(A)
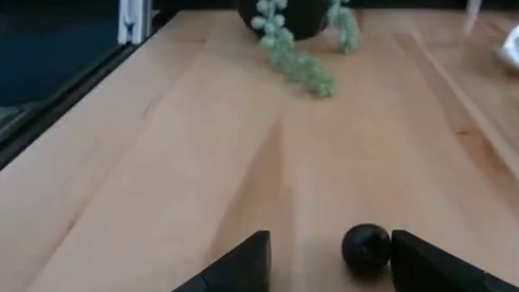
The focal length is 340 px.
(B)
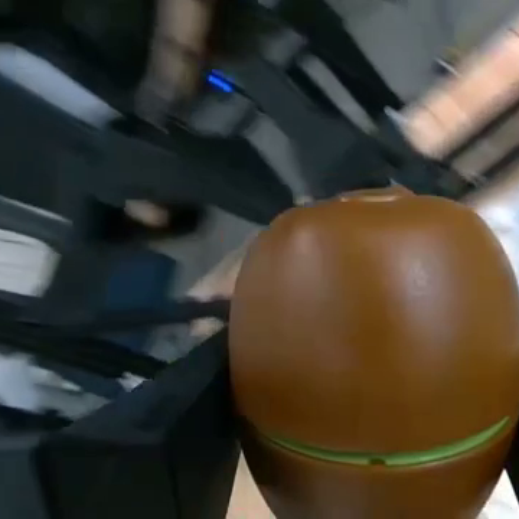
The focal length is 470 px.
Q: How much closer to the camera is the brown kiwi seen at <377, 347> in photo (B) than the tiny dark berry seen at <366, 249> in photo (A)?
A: 4.0 centimeters
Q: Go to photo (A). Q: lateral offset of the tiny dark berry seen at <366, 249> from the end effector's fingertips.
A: 0.8 centimeters right
